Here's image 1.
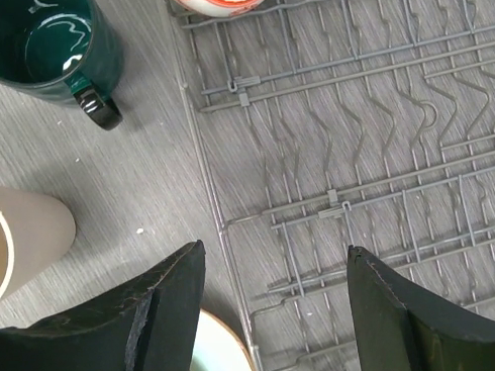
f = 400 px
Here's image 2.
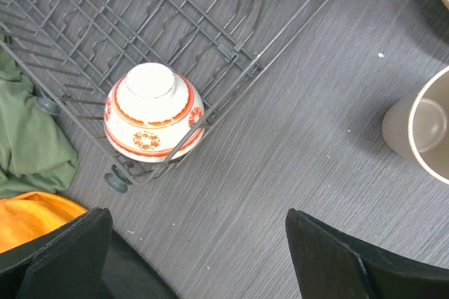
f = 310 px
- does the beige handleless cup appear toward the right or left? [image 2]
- right
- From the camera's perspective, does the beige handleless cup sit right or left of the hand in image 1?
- left
